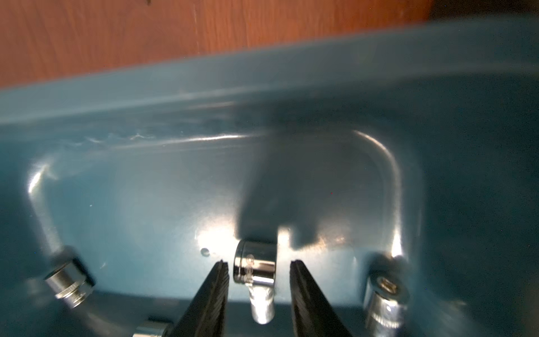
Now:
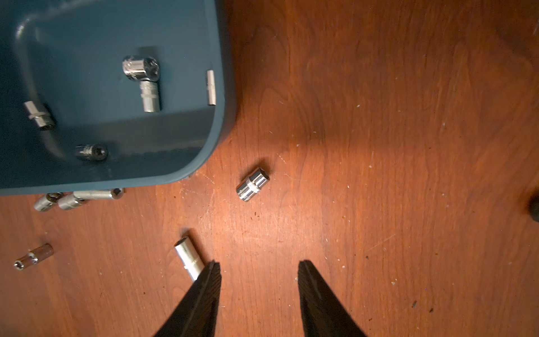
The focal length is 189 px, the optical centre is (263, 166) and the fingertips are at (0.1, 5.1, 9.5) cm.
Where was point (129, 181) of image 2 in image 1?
out of view
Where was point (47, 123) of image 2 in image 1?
[82, 295]
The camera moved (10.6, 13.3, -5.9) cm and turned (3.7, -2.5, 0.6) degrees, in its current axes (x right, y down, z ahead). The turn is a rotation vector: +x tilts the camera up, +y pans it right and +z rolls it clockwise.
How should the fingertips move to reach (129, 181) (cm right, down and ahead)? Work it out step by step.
Match in image 1: out of view, so can't triangulate
Depth by eye ≈ 12.1 cm
Right of the camera = (x - centre x) · depth / focal length = (129 - 263) · 12.1 / 189 = -8.6 cm
Down from the camera = (y - centre y) · depth / focal length = (181 - 166) · 12.1 / 189 = 1.0 cm
Offset = (right, down, depth) - fingertips = (-8.6, 1.0, 12.1) - (0.1, 5.1, 9.5) = (-8.7, -4.1, 2.6) cm
If I closed now, would that point be between the fingertips? no
